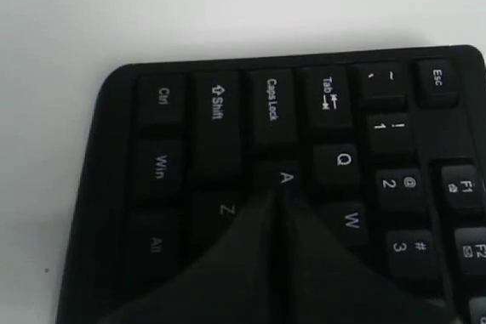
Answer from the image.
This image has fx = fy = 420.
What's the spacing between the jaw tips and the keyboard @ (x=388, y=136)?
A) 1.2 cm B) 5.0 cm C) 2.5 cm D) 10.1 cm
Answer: B)
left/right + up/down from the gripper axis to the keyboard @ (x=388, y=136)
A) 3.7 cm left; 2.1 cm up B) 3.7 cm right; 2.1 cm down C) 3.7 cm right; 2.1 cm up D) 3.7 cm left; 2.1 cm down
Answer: C)
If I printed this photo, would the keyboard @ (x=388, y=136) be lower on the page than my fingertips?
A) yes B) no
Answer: B)
